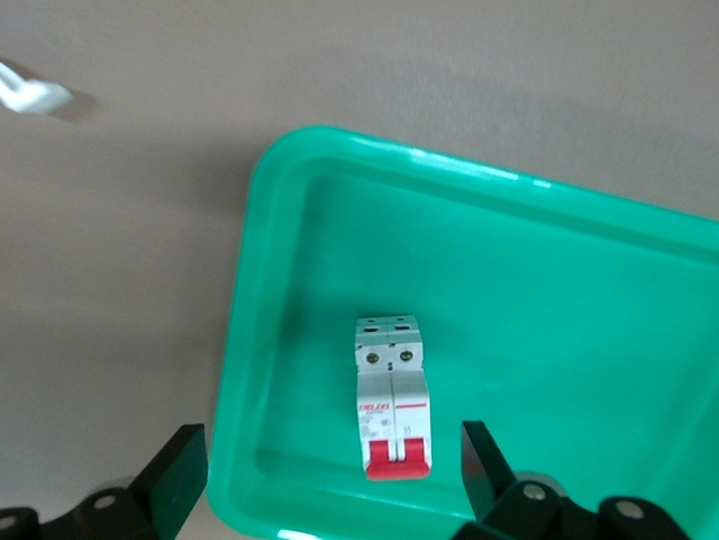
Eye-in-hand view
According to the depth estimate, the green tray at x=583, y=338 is 26.8 centimetres from the camera.
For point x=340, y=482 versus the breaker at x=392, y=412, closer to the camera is the breaker at x=392, y=412.
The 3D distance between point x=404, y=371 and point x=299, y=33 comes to 18.3 centimetres.
